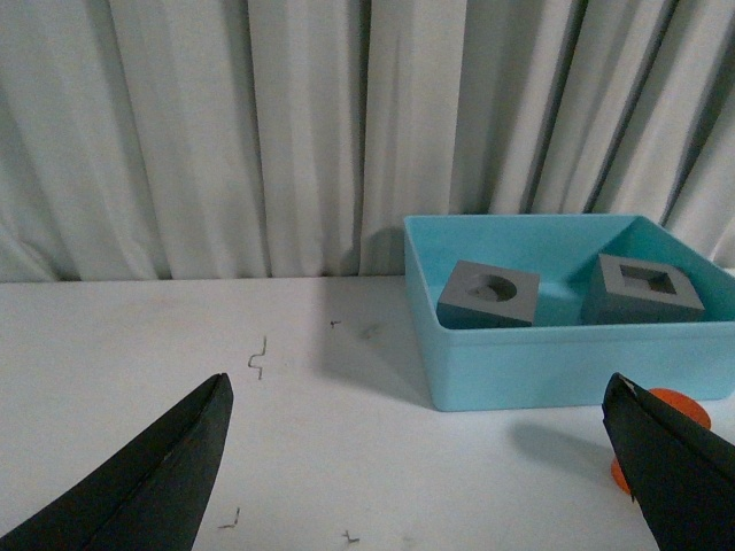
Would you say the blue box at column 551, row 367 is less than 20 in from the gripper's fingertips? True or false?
true

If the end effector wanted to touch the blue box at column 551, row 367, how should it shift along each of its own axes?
right: 6.0 in; down: 7.7 in; forward: 9.1 in

